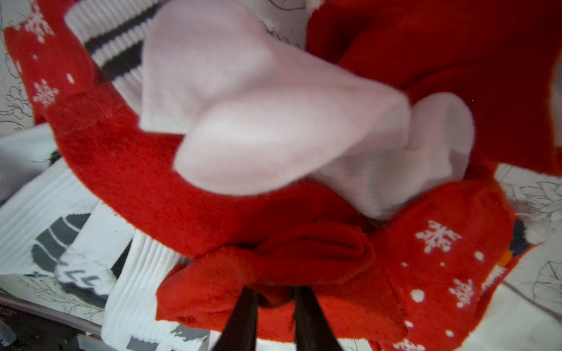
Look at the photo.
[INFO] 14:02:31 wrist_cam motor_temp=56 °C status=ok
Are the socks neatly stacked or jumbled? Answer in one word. Jumbled
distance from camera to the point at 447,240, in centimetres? 10.0
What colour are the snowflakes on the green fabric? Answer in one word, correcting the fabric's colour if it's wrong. Red
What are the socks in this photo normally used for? They are worn on the feet to keep them warm and comfortable.
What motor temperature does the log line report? The log line reports a motor temperature of 56 °C.
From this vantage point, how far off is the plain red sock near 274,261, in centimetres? 8.0
